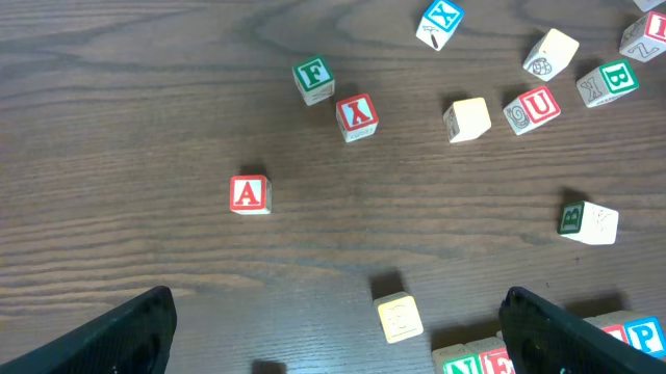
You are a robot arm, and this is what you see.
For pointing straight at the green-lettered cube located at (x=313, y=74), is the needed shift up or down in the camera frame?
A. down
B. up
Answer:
B
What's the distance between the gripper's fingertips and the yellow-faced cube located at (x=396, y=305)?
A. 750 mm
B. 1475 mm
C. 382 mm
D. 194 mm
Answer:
D
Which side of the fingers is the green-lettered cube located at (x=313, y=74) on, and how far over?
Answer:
left: 20 mm
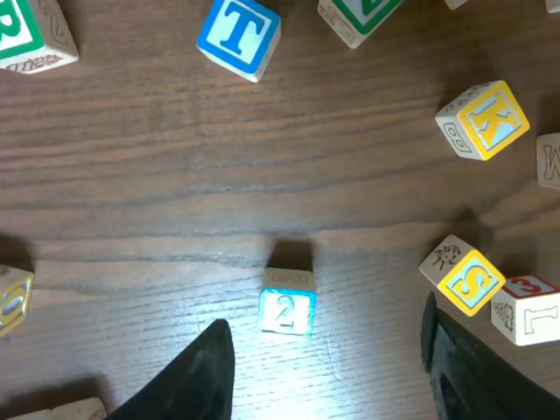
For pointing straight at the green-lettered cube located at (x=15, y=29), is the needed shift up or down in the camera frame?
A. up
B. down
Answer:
A
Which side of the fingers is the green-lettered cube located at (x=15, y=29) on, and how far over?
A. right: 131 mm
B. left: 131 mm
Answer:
B
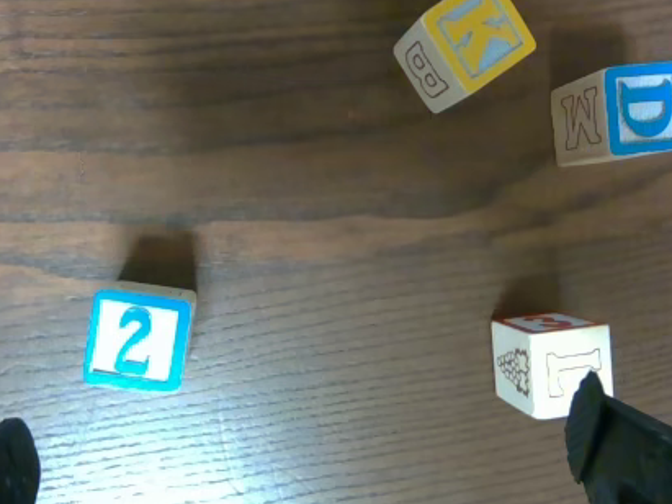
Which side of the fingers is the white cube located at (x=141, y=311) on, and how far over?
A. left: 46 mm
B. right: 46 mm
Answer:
A
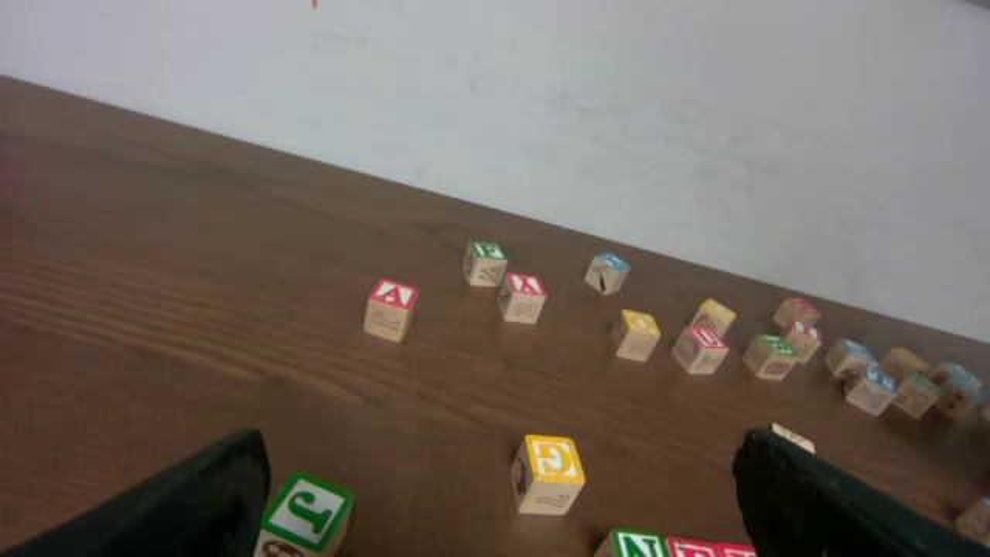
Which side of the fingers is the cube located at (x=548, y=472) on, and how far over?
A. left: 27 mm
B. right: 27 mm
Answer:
B
